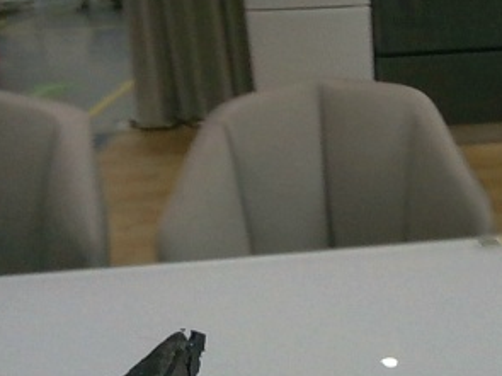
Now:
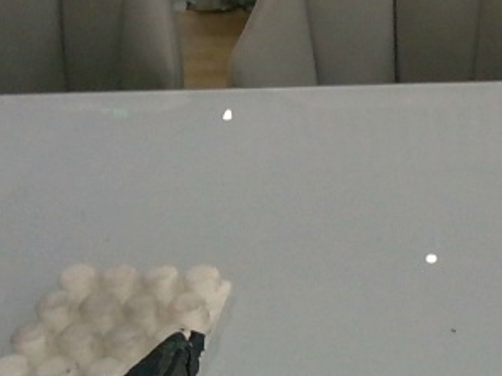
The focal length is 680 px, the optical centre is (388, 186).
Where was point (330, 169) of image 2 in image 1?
[257, 356]
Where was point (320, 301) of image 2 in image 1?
out of view
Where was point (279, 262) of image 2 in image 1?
out of view
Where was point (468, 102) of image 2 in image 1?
[400, 262]
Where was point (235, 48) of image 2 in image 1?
[162, 213]
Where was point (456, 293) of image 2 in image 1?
out of view
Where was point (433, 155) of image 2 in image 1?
[362, 332]
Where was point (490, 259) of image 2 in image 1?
out of view
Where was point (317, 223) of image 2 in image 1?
out of view
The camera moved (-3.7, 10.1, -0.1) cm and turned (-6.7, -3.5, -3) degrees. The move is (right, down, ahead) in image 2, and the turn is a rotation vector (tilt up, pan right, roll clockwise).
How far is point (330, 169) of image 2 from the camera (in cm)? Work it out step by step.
Match in image 1: (257, 356)
Lens distortion: small
Without the rotation = (257, 356) rotated by (6.7, 3.5, 3) degrees = (296, 267)
Shift in y = 267 - 169 = 98 px
Pixels from centre = 267 - 186 = 81 px
Depth = (focal length * move down - pixels from centre * move ahead) / shift = (680 * 10.1 - 81 * (-0.1)) / 98 = (6868 - (-8.1)) / 98 = 6876.1 / 98 = 70.2 cm
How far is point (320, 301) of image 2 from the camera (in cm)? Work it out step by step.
Match in image 1: out of view, so can't triangulate
Depth: about 52.0 cm
